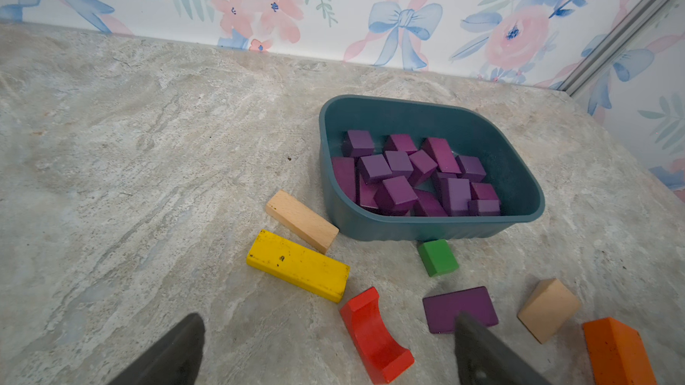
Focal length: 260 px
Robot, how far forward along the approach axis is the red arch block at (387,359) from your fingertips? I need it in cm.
about 5.2 centimeters
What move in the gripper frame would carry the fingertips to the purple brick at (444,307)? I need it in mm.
right: 103 millimeters, down: 116 millimeters, forward: 95 millimeters
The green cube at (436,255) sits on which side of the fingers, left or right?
right
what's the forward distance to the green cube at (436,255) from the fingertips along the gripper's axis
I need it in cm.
about 14.0 centimeters
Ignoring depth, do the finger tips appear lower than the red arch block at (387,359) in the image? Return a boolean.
false
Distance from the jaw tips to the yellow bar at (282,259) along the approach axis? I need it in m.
about 0.111 meters
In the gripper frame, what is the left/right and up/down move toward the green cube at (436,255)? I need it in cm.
right: 10.9 centimeters, down: 10.2 centimeters
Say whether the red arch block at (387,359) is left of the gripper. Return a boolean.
false
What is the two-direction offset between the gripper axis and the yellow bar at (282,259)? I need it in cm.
left: 4.2 centimeters, down: 7.8 centimeters
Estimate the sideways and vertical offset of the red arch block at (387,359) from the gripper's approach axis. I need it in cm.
right: 4.3 centimeters, down: 11.4 centimeters
